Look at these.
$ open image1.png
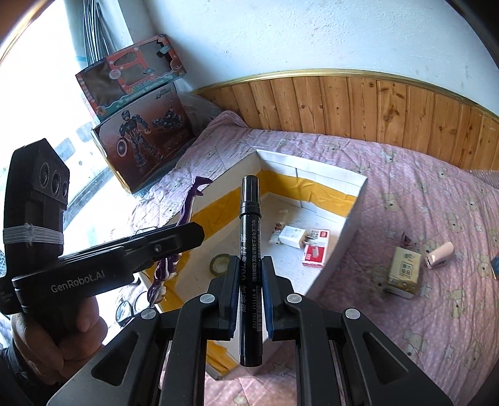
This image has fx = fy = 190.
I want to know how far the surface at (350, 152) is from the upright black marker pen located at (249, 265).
51.1cm
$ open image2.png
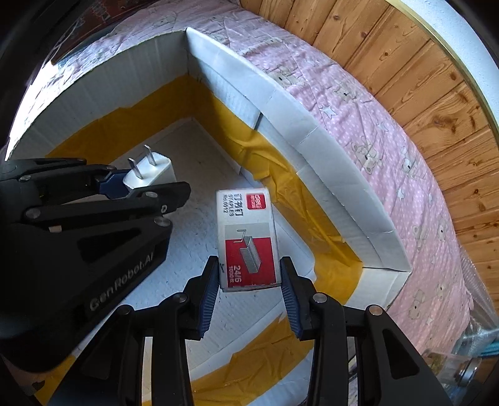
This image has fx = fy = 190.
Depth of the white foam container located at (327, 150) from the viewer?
8.3cm
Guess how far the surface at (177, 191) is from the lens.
11.7cm
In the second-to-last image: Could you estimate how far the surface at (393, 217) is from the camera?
30.2cm
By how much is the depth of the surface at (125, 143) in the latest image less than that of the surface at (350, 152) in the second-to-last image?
32.6cm
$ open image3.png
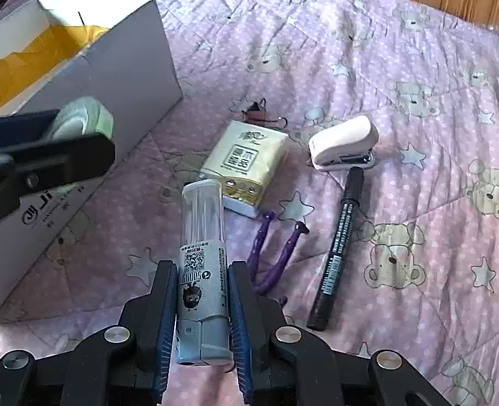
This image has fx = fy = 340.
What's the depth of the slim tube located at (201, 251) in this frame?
12.2cm
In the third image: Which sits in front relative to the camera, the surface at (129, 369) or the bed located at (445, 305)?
the surface at (129, 369)
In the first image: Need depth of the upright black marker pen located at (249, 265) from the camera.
11.4cm
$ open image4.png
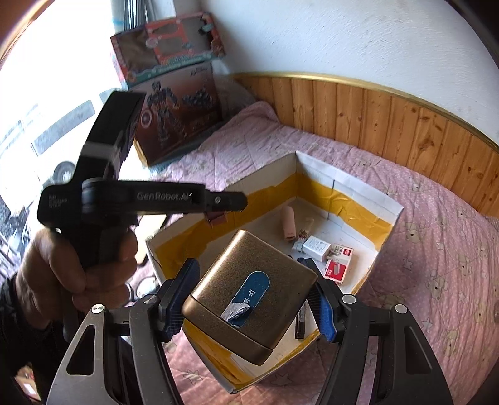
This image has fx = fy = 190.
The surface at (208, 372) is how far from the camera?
20.1cm
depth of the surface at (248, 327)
7.2cm
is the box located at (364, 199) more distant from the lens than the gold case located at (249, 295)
yes
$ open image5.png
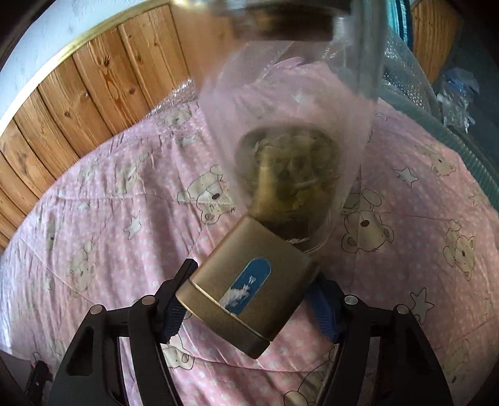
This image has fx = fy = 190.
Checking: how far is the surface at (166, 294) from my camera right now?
7.8cm
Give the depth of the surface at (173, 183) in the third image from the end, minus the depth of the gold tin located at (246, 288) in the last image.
20.3cm
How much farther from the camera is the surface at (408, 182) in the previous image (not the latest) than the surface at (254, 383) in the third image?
33.0cm
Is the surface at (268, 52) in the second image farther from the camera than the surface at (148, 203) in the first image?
no
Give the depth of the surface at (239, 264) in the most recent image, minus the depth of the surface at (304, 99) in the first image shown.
-45.7cm
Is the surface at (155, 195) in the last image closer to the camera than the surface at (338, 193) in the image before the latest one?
yes
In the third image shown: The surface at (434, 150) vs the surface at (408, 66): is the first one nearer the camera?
yes
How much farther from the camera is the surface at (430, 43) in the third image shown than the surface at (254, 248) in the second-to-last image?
28.5cm
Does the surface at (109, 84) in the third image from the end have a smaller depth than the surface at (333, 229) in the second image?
no
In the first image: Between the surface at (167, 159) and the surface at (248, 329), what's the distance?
85.9cm
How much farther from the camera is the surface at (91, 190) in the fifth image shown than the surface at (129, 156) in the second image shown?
3.1cm
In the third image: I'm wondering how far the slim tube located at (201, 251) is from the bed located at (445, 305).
19.9cm
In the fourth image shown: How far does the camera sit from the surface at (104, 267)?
11.0cm
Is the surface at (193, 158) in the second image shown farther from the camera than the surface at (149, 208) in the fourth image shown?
yes
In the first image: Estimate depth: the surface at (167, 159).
80.4cm
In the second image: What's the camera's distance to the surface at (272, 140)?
11.4cm
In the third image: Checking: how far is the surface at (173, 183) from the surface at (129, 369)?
22.5cm
